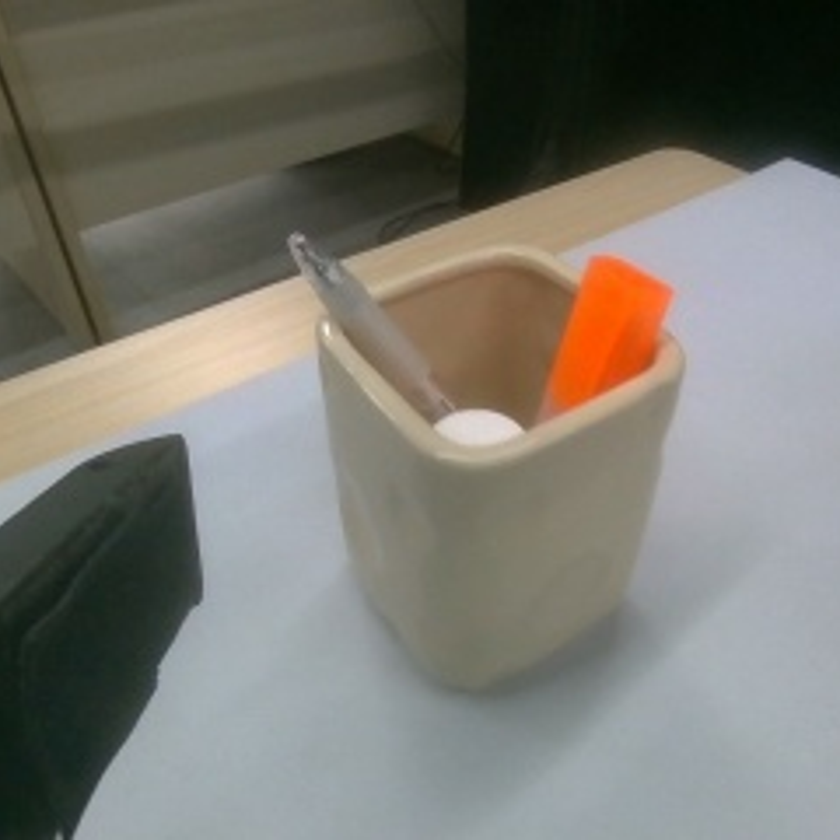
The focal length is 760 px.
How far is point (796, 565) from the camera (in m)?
0.277
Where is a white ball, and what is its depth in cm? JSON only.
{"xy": [477, 425], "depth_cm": 20.3}
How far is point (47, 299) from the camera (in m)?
1.509
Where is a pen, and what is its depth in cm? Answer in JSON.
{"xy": [362, 320], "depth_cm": 20.8}
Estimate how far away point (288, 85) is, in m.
1.504
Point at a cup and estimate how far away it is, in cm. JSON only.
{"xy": [498, 474], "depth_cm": 16.8}
